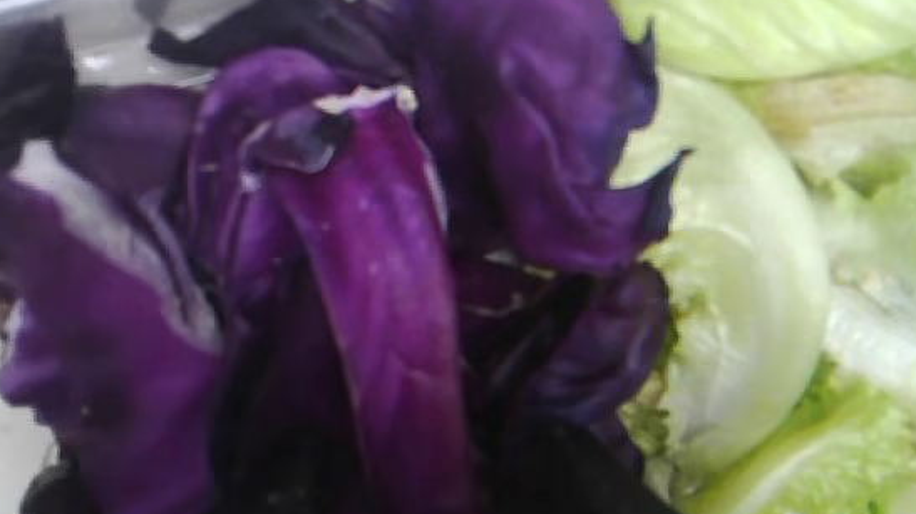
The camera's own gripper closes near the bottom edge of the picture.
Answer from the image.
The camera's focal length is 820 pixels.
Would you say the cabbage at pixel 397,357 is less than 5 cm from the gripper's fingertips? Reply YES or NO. YES
